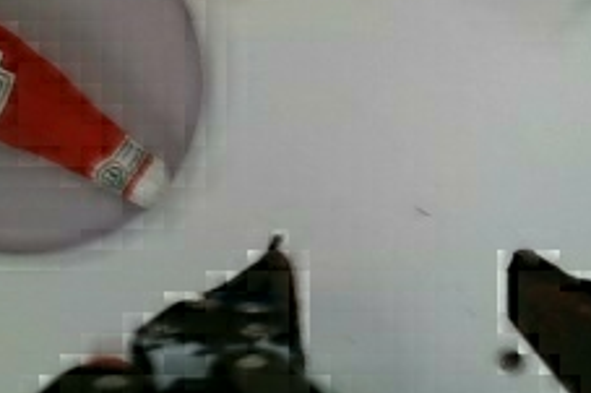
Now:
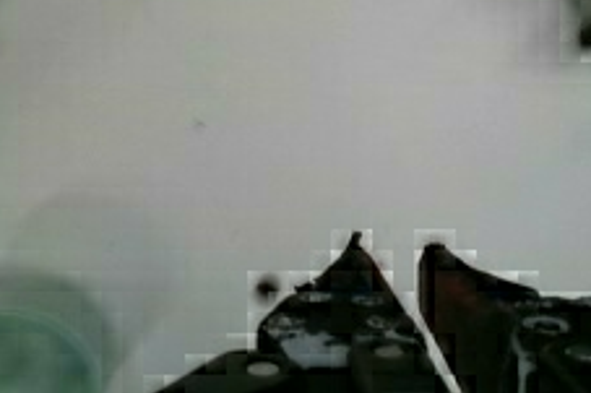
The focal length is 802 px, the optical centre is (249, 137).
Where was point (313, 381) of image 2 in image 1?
on the gripper
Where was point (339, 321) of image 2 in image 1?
on the gripper
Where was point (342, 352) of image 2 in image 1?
on the gripper
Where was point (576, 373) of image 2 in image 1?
on the gripper
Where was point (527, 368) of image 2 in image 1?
on the gripper
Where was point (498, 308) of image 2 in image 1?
on the gripper
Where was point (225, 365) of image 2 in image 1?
on the gripper
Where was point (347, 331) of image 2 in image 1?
on the gripper
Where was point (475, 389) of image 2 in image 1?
on the gripper
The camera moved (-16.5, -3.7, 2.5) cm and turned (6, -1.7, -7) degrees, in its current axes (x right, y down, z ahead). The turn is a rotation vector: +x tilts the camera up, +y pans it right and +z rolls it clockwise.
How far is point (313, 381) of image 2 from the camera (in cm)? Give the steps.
Same point in image 1: it moves with the camera, so can't triangulate
Depth ≈ 11.0 cm
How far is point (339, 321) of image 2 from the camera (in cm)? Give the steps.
Same point in image 1: it moves with the camera, so can't triangulate
Depth ≈ 12.8 cm
